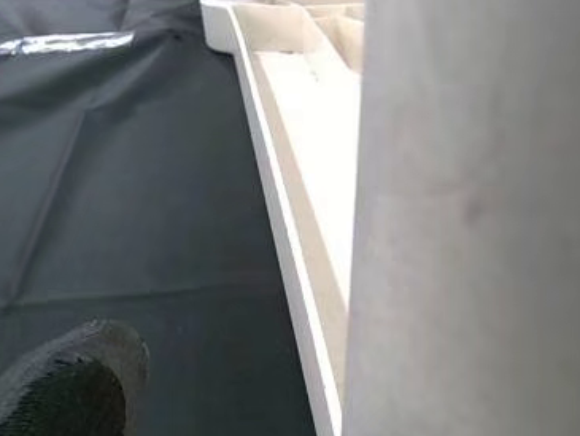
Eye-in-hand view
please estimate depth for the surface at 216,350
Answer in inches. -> 9.6
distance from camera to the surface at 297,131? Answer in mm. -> 372
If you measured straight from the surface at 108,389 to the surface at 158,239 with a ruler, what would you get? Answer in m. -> 0.234
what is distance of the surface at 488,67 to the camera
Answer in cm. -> 6.9
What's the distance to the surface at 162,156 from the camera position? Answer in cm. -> 39.1
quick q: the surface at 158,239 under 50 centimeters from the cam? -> Yes.
